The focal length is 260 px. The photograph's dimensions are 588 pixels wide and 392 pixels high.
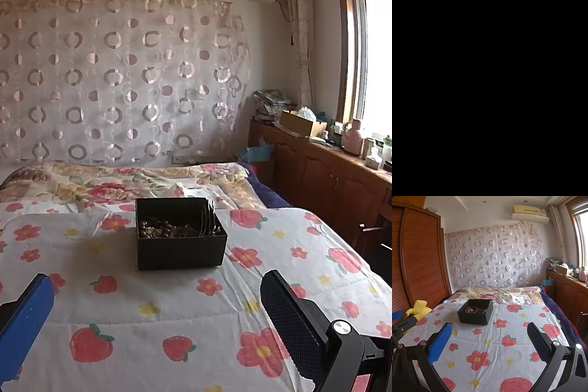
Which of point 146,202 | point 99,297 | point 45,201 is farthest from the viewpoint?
point 45,201

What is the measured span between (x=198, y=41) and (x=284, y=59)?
91.1 cm

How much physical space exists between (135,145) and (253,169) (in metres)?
1.051

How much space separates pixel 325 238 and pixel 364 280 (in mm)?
138

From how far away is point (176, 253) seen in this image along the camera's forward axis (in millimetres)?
352

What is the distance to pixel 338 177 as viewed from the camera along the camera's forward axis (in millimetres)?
1454

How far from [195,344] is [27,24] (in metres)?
2.322

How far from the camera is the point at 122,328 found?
0.258 meters

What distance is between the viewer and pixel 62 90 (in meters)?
1.734

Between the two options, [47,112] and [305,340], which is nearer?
[305,340]

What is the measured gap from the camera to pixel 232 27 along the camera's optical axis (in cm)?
193.6

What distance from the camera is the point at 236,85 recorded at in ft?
7.119

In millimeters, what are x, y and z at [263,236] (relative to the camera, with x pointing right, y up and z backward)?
(132, -76, -477)

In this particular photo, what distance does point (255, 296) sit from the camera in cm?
33.2

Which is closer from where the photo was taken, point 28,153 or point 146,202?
point 146,202

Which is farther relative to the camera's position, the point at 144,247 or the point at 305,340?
the point at 144,247

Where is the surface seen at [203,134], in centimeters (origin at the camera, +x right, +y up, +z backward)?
(7.2, 55.4, -227.3)

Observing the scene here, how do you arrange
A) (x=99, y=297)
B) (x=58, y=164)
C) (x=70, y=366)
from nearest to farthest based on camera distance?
(x=70, y=366) → (x=99, y=297) → (x=58, y=164)

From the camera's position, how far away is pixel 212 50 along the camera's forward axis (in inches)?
77.89

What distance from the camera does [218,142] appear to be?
2349 mm

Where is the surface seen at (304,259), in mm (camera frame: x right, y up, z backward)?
(196, -110, -419)

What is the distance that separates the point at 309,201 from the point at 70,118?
6.421ft

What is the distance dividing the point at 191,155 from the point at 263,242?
193.6 cm
